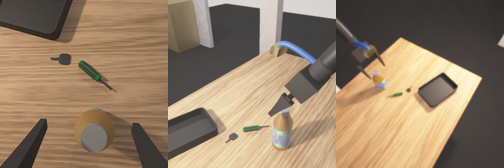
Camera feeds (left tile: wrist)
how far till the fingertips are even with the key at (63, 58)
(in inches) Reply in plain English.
The fingertips would draw level with the key at (63, 58) after a forward move of 7.9 in.
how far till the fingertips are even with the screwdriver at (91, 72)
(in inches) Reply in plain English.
The fingertips would draw level with the screwdriver at (91, 72) after a forward move of 6.6 in.
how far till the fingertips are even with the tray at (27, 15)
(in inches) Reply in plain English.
The fingertips would draw level with the tray at (27, 15) after a forward move of 10.5 in.
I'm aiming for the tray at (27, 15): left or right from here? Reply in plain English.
The lateral correction needed for the tray at (27, 15) is to the left.
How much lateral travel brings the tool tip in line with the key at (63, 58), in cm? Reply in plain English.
The lateral shift required before the jaws line up with the key at (63, 58) is 6.7 cm left.
